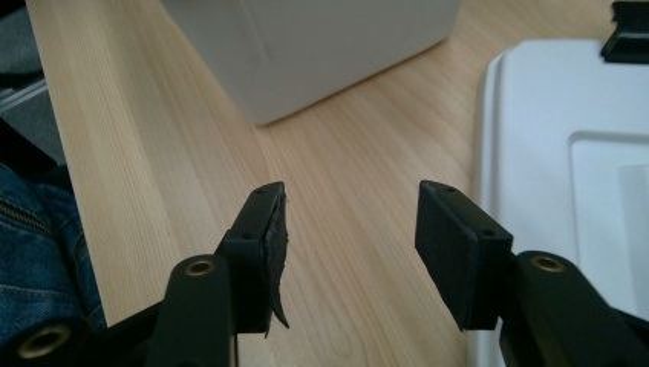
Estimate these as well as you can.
Prompt: Has the denim sleeve at 29,245 got more than 0.4 meters of space between it and the camera? True or false?
Response: False.

Prompt: So which is further, pixel 461,22 or the lid at 551,153?
Response: Pixel 461,22, it's more distant.

Prompt: Next, the distance between the bin at 322,38 and the lid at 551,153. In m, please. A rough figure will do.
Response: About 0.13 meters apart.

Prompt: i need the depth for the bin at 322,38
In m, please. A rough figure will do.
Response: Close to 0.17 meters.

Prompt: ok so pixel 611,116 and pixel 603,25, which one is further away from the camera in this shot
Response: pixel 603,25

Prompt: how far pixel 611,116 from the denim sleeve at 29,245
In m, please. A rough figure will do.
Response: ~0.35 meters

Prompt: What distance is pixel 51,239 from the camera at? In m, please. A rough figure will do.
Response: It's 0.24 meters away.

Prompt: How far away does pixel 421,42 sit from the point where this was shot? In m, please. A rough figure will do.
Response: 0.22 meters, roughly.

